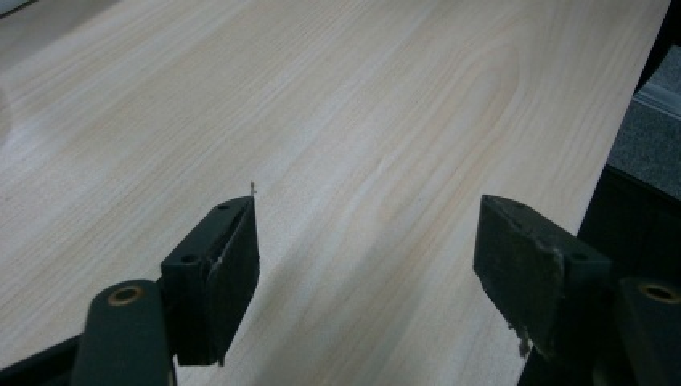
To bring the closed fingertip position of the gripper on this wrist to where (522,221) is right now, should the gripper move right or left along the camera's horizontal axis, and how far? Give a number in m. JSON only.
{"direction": "right", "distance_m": 0.031}

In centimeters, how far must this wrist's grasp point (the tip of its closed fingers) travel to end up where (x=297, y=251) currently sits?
3.2

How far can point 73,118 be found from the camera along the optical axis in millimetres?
147

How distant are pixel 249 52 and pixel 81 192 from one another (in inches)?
3.77

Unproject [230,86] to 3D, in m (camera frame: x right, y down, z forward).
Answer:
(-0.051, -0.049, 0.160)

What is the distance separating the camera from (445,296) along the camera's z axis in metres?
0.12

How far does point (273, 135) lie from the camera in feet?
0.49

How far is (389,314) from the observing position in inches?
4.73

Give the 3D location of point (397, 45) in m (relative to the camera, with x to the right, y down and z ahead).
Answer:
(0.029, -0.076, 0.179)

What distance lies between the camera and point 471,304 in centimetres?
12.3

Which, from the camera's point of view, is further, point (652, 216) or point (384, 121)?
point (652, 216)

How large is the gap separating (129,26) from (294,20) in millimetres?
83

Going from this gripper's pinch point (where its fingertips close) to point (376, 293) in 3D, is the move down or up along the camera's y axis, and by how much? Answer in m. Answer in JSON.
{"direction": "down", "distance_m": 0.028}

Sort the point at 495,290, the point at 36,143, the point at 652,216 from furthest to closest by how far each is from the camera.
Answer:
the point at 652,216, the point at 36,143, the point at 495,290

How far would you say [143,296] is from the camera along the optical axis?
0.07 m

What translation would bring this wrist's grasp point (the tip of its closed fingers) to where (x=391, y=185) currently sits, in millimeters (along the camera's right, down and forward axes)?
(11, -11, 29)

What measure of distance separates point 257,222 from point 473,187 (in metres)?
0.09

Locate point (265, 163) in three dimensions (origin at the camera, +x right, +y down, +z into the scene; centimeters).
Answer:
(-3.1, -1.2, 14.4)

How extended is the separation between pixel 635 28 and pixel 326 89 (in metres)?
0.18

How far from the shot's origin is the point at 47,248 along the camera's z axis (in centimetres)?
12.3

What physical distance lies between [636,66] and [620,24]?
32 millimetres

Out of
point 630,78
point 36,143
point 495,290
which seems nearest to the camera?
point 495,290

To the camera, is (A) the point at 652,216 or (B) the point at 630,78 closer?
(B) the point at 630,78

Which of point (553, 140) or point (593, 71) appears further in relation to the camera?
point (593, 71)

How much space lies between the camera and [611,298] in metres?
0.06

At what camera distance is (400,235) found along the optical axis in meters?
0.13

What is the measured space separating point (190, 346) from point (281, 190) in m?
0.08
